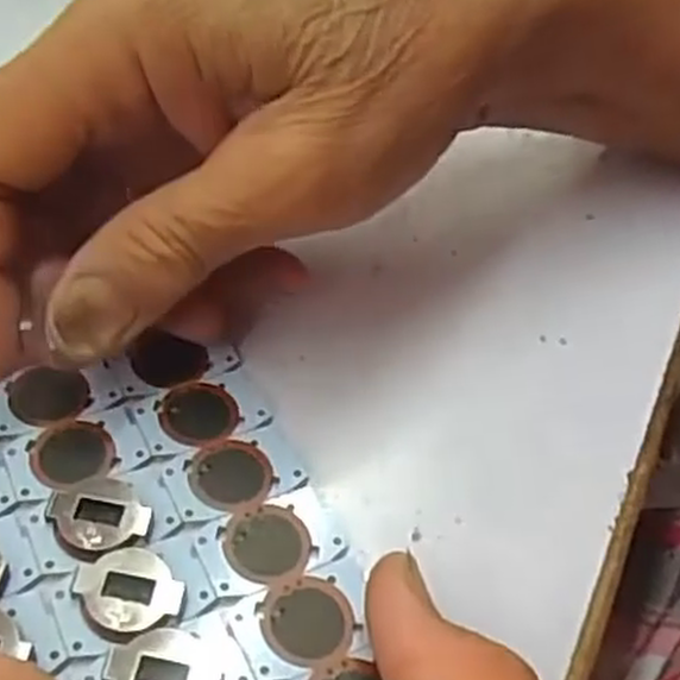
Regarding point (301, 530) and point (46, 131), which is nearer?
point (46, 131)

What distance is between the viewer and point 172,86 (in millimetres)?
175

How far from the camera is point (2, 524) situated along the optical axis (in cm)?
18.5

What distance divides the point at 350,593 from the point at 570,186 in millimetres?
161

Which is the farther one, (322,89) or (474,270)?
(474,270)

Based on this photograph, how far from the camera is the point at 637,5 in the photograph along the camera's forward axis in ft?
0.749

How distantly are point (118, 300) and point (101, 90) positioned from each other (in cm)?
4.4

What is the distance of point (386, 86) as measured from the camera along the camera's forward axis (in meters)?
0.184

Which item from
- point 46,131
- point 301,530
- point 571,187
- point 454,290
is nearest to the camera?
point 46,131

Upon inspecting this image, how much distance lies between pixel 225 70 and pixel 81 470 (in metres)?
0.091

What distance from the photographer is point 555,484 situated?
21.6 centimetres

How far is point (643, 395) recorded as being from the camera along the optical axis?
0.780 feet

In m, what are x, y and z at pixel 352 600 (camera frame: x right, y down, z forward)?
(0.002, 0.052, 0.185)

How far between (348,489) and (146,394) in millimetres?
52

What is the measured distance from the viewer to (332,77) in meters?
0.179

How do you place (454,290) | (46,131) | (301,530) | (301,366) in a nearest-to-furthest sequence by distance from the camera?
(46,131) → (301,530) → (301,366) → (454,290)

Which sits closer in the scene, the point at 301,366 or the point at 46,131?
the point at 46,131

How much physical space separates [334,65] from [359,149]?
0.017 metres

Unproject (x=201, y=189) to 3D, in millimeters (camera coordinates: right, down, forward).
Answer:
(-28, -31, 182)

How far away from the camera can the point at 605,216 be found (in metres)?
0.285

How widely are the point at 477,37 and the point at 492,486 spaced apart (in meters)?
0.100

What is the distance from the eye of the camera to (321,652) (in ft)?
0.582

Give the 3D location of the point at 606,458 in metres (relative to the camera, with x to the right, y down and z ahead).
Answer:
(0.062, 0.027, 0.222)
